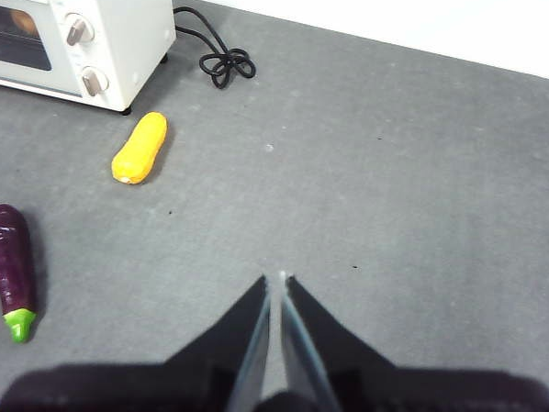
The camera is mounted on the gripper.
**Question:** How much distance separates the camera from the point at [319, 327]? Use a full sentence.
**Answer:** From the viewpoint of this photo, the point at [319, 327] is 9.4 cm away.

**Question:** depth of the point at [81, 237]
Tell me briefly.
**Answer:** The depth of the point at [81, 237] is 50.9 cm.

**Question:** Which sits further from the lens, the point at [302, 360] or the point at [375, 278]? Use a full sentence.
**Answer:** In terms of distance to the camera, between the point at [375, 278] and the point at [302, 360] the larger belongs to the point at [375, 278].

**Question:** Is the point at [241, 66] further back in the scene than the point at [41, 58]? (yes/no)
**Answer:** Yes

